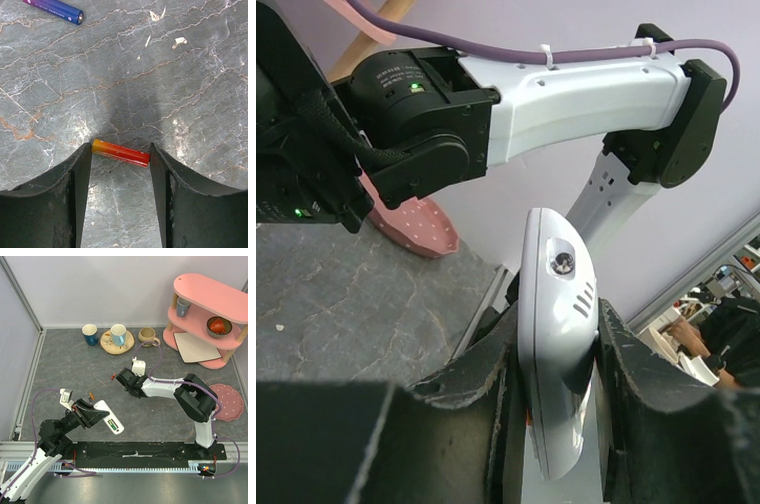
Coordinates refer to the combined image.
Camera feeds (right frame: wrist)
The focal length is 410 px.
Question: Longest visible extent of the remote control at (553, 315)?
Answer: 7.7 centimeters.

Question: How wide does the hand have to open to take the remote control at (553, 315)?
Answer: 2.1 centimeters.

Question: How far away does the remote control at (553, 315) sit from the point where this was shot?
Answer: 10.0 centimeters.

